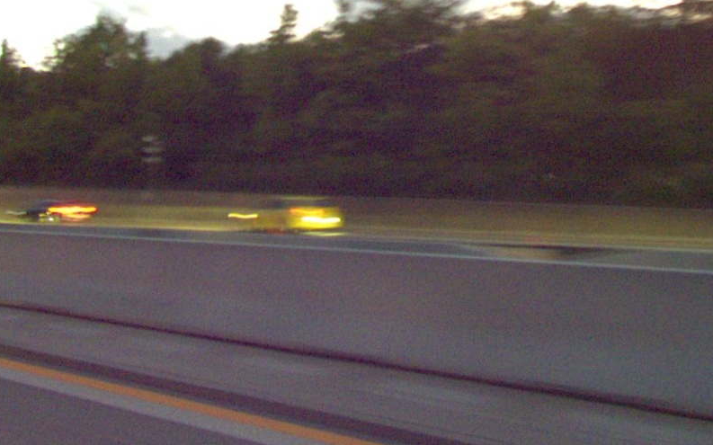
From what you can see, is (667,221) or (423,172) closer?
(667,221)

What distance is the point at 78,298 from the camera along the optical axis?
29.7ft

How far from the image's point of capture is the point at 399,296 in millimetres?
6802

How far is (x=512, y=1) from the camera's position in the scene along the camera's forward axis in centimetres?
4595

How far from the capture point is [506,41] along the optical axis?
154 feet

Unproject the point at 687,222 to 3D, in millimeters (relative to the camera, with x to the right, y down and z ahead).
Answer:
(11156, -51, 31579)

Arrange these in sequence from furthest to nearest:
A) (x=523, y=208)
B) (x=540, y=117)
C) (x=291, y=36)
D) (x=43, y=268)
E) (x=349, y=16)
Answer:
(x=291, y=36) > (x=349, y=16) > (x=540, y=117) > (x=523, y=208) > (x=43, y=268)

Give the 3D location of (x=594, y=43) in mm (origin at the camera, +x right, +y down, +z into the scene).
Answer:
(11312, -8362, 43561)

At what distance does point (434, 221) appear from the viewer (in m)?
37.9

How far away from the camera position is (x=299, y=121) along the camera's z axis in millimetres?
50159

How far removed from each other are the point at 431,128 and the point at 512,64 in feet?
21.8

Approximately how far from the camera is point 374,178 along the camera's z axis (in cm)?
4301

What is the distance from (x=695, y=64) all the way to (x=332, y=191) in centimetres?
1735

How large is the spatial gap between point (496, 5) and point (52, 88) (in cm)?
4475

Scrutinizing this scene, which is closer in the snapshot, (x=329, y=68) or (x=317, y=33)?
(x=329, y=68)

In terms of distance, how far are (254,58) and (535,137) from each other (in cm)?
2431

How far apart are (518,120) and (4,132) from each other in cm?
4239

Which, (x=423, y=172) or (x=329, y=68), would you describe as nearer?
(x=423, y=172)

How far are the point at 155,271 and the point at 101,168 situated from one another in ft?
161

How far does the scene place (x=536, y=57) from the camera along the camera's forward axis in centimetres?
4610

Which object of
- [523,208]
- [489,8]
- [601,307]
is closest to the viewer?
[601,307]

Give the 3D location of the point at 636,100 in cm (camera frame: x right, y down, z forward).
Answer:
(1243, -535, 4104)

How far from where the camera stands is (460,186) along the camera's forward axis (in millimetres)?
39998
